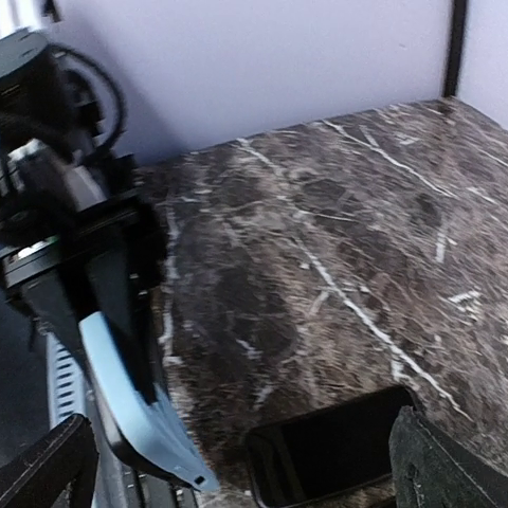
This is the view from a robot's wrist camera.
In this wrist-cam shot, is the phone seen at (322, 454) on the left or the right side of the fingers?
It's right for the phone seen at (322, 454).

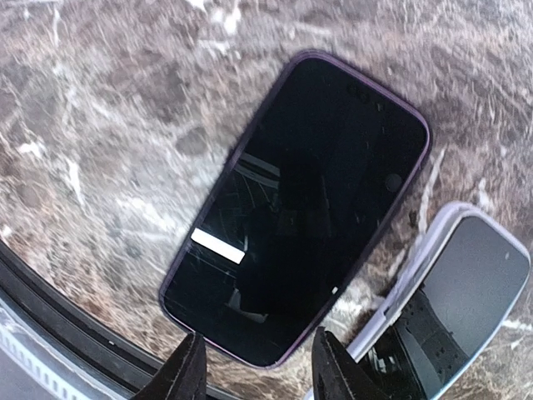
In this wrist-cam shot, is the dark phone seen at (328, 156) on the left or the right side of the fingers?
It's right for the dark phone seen at (328, 156).

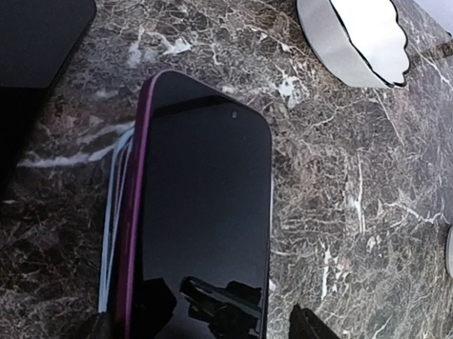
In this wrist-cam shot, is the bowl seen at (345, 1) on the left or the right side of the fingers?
It's right for the bowl seen at (345, 1).

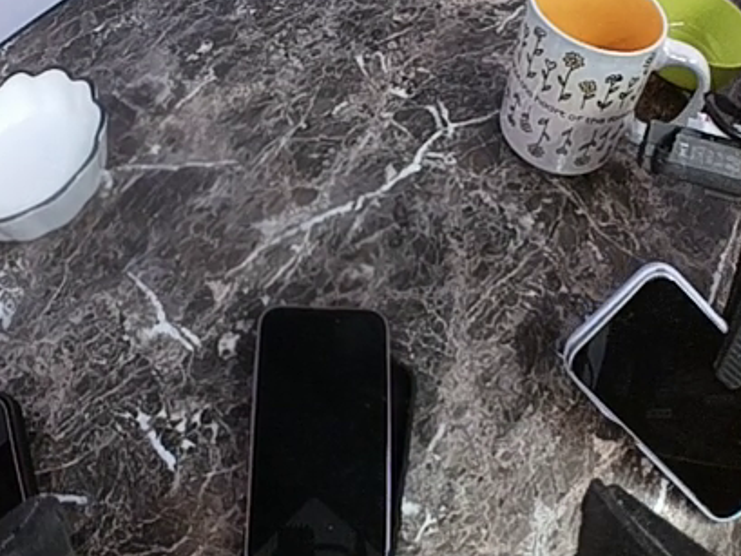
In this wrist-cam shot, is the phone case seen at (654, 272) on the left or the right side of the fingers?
It's right for the phone case seen at (654, 272).

